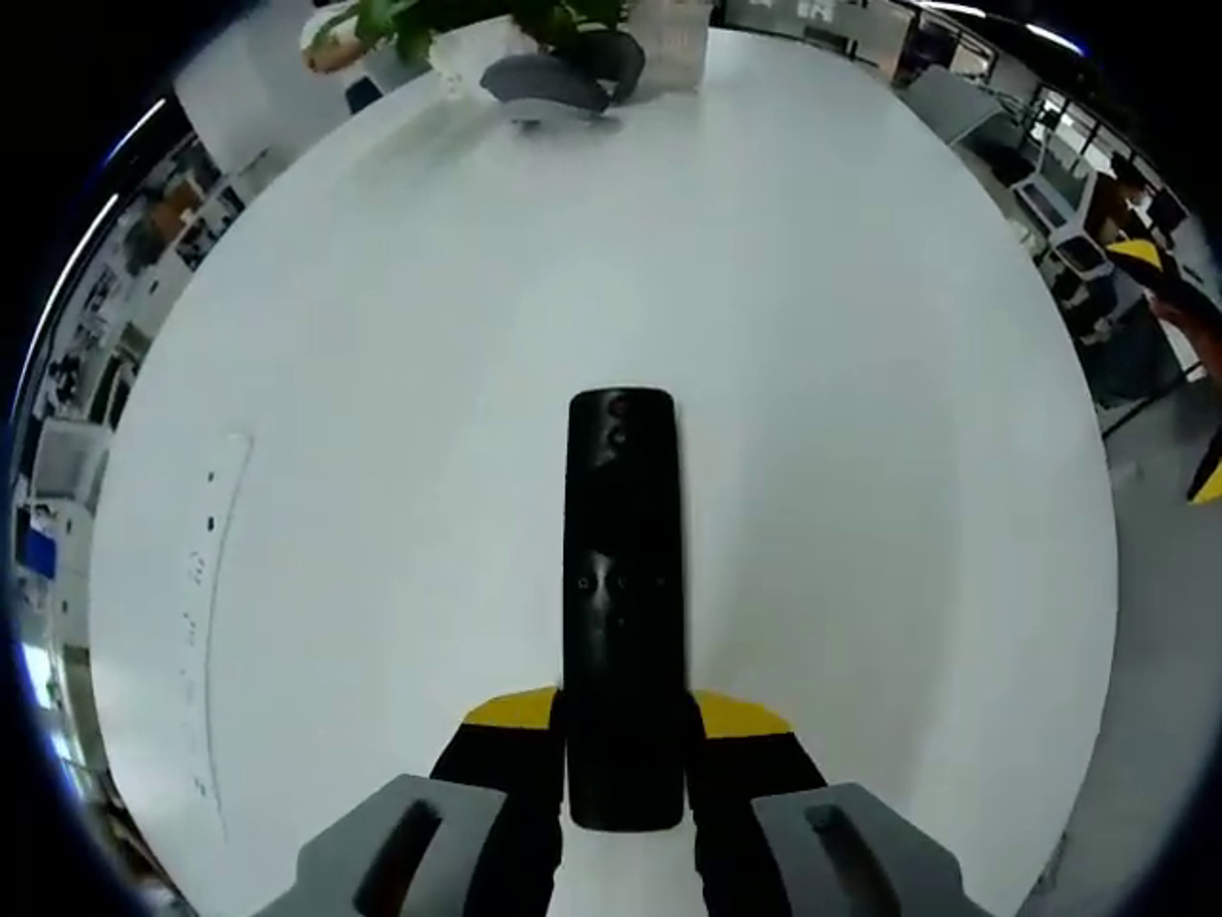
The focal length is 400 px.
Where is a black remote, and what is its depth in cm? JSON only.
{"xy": [625, 654], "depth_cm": 10.7}
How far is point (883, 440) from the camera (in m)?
0.146
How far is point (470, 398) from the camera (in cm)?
15.8
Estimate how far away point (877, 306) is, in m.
0.167
